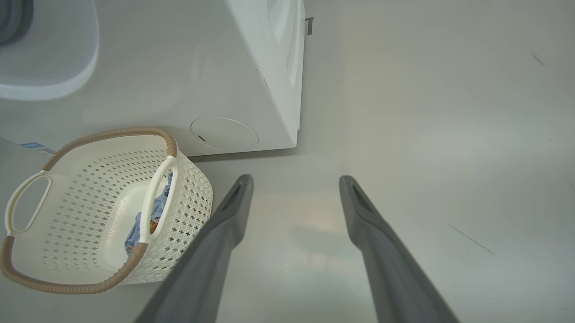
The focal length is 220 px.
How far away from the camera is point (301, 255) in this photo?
35.4cm

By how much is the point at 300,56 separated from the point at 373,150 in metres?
0.296

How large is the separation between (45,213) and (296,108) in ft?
1.642

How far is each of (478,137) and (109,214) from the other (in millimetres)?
749

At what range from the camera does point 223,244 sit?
0.260 ft

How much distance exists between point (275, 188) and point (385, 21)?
0.540 metres

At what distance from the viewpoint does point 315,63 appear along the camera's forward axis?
561 millimetres

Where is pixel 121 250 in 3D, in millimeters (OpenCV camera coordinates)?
(-335, 145, 443)

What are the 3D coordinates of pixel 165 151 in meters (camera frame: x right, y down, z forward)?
(-0.214, -0.050, 0.392)

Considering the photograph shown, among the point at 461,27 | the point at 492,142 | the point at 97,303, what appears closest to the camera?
the point at 492,142

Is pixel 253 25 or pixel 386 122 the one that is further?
pixel 386 122

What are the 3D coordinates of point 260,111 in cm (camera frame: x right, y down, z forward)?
(-3.7, -10.0, 32.5)

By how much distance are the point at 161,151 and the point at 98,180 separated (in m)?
0.192

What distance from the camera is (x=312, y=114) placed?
0.485 metres

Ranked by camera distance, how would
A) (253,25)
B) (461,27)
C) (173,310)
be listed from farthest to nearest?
(461,27) > (253,25) > (173,310)

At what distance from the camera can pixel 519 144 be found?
340mm

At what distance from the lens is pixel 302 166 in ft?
1.410

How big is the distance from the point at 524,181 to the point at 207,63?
479 millimetres

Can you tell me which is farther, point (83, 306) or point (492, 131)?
point (83, 306)

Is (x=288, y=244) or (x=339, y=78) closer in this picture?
(x=288, y=244)

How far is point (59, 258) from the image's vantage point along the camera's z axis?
1.238 feet

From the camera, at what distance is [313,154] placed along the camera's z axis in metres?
0.435

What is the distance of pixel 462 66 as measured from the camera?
437 millimetres
